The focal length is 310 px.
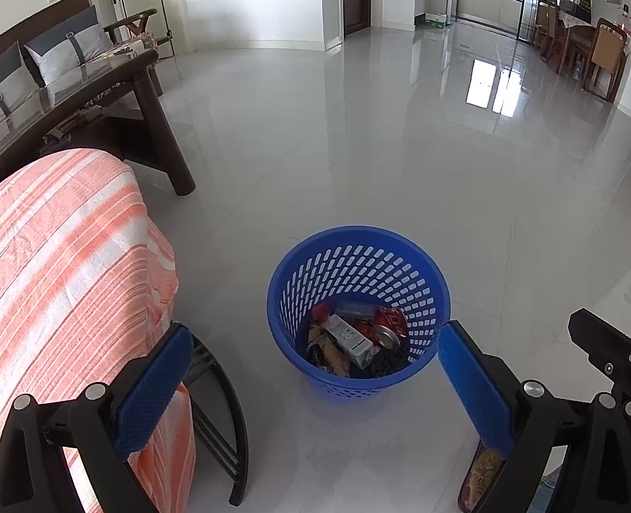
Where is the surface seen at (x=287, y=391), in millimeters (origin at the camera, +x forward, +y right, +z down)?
(594, -58, 281)

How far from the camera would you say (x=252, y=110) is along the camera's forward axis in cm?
135.5

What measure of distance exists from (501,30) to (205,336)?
588.2 cm

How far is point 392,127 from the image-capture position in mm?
1210

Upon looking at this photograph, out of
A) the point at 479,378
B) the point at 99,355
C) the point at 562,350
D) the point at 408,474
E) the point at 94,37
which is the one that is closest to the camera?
the point at 479,378

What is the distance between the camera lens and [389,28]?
2676 mm

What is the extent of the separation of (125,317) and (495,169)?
1266 millimetres

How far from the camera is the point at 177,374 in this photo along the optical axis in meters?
0.094

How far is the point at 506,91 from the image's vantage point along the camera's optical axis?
1.613m

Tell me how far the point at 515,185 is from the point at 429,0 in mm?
3655

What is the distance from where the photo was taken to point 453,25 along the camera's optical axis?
3252 mm

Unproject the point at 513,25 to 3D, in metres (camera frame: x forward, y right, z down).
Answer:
(3.202, 3.359, -3.845)

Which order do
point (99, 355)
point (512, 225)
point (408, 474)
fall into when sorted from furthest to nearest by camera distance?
1. point (512, 225)
2. point (408, 474)
3. point (99, 355)

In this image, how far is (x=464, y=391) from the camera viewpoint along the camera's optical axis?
0.084m

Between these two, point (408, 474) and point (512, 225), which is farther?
point (512, 225)

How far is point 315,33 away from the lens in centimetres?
191.1

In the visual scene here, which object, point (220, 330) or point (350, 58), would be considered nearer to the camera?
point (220, 330)

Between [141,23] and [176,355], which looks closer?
[176,355]

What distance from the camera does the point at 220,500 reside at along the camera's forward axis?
44.1 centimetres

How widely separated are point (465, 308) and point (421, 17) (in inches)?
154.25

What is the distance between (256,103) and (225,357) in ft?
4.147

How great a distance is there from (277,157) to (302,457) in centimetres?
96.1

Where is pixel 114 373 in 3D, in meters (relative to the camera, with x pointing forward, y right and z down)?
(0.148, -0.122, 0.073)
